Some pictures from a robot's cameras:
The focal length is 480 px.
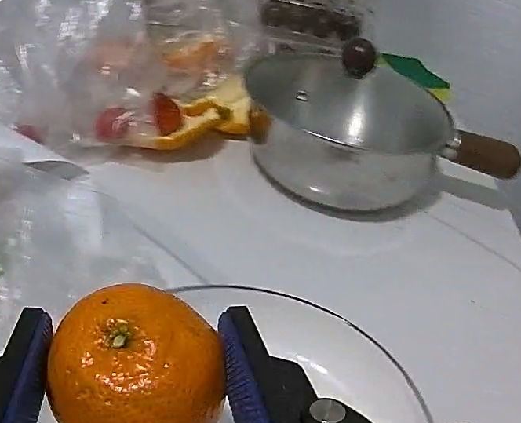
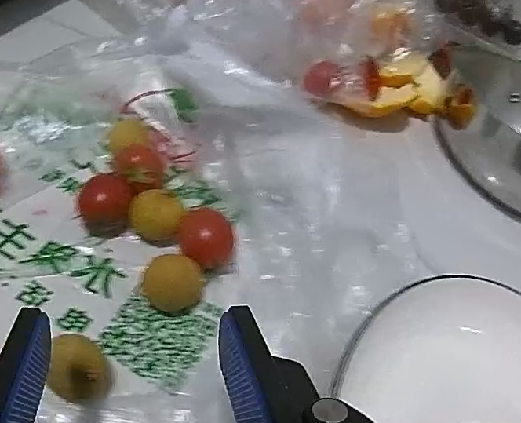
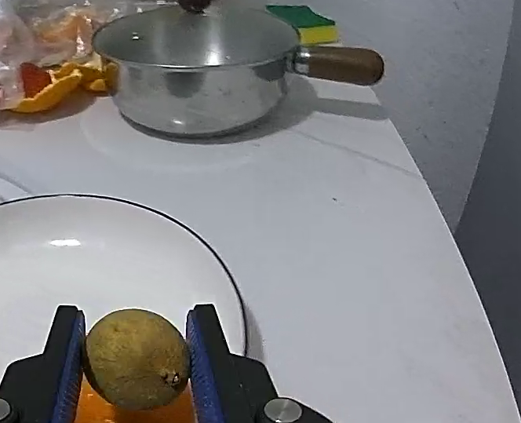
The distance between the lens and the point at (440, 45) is 64.8 cm.
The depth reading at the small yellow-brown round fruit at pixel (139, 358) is 10.3 cm.
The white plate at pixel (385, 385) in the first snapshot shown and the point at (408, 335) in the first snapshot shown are 6.8 cm apart.
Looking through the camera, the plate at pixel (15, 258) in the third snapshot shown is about 22.9 cm away.
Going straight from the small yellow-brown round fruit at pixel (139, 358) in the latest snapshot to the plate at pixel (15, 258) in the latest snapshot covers 16.2 cm.
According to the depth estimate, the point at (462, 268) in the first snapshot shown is 32.7 cm from the camera.
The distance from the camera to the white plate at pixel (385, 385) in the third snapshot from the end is 21.2 cm.
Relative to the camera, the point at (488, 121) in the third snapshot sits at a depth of 72.4 cm.
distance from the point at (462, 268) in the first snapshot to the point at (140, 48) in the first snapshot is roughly 28.7 cm
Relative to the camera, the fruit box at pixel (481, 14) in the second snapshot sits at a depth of 44.2 cm.
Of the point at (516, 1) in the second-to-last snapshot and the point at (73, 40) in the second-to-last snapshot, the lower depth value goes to the point at (73, 40) in the second-to-last snapshot.
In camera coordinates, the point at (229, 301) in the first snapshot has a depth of 23.4 cm.
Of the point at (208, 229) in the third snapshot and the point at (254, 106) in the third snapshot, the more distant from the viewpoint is the point at (254, 106) in the third snapshot.
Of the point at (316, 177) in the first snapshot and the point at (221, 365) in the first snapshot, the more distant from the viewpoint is the point at (316, 177) in the first snapshot.
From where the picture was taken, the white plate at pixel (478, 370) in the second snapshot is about 22.3 cm away.
